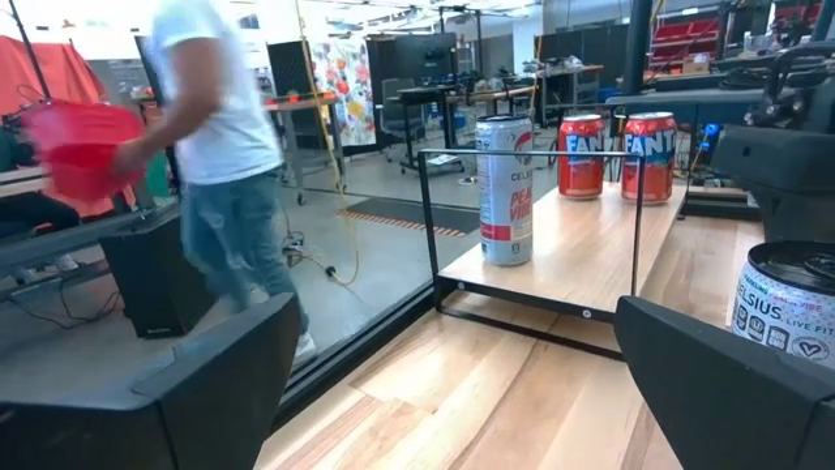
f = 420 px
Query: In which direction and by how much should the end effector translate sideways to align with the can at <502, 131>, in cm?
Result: 6.8 cm right.
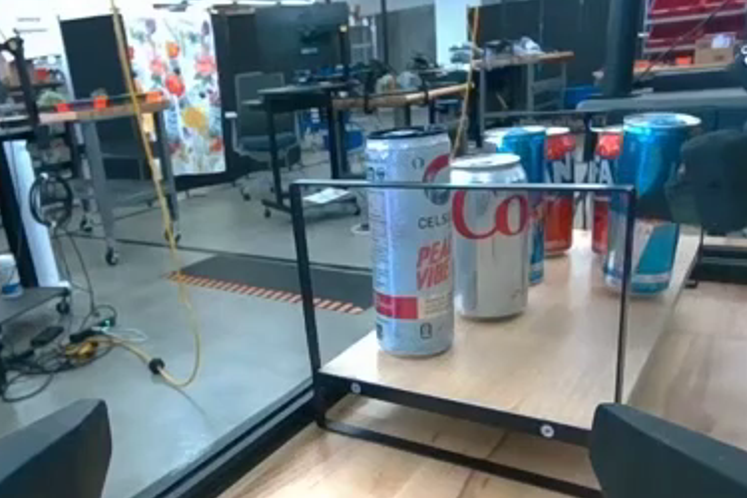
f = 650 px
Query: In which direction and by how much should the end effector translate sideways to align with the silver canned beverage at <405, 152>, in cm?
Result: 6.2 cm right.
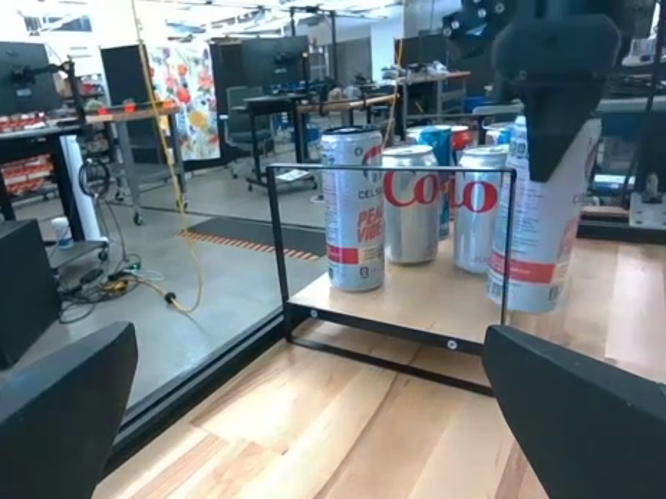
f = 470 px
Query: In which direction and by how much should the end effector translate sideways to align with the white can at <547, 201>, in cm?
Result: 19.3 cm right.
